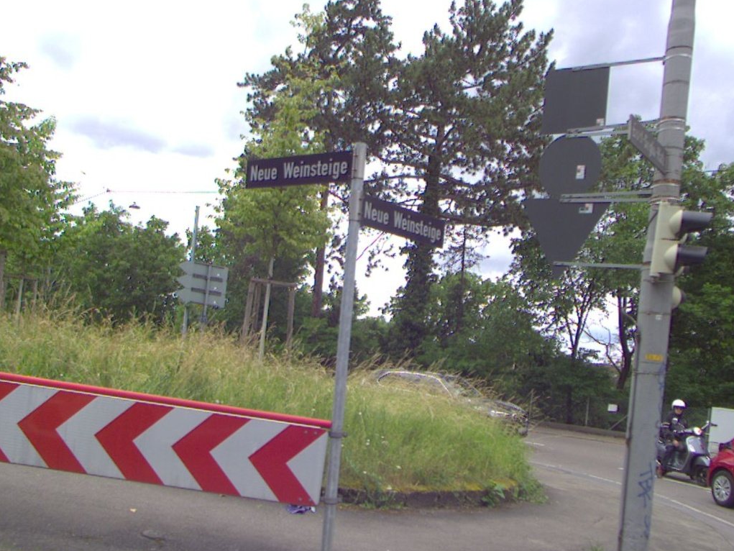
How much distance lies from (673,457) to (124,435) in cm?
1382

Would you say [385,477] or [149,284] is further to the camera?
[149,284]

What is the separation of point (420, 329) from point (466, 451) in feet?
72.6

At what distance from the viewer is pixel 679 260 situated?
6.07m

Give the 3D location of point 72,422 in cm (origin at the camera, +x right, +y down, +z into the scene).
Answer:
(-187, 90, 437)

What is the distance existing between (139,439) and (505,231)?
107ft

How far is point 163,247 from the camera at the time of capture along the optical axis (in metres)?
51.8

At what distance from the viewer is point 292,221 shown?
11172 millimetres

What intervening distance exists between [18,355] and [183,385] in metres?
2.28

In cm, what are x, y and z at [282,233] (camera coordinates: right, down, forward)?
(-131, -61, 1102)

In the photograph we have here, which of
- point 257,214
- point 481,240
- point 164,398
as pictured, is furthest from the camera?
point 481,240

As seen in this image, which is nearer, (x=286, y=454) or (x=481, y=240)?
(x=286, y=454)

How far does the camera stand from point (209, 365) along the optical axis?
761 centimetres

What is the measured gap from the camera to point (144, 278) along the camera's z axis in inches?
1785

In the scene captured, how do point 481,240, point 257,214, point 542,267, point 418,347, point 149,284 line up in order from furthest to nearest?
point 149,284 → point 481,240 → point 418,347 → point 542,267 → point 257,214

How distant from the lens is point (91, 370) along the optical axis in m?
7.39

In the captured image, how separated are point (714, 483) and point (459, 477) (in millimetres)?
6961

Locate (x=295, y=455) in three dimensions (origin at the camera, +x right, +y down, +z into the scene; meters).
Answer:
(-0.46, 1.11, 4.44)

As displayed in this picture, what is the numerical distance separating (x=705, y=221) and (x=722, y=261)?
83.7ft

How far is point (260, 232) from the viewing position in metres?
11.1

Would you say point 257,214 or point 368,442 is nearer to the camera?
point 368,442

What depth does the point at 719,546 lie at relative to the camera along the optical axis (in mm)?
8057

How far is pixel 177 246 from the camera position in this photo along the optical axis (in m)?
53.7
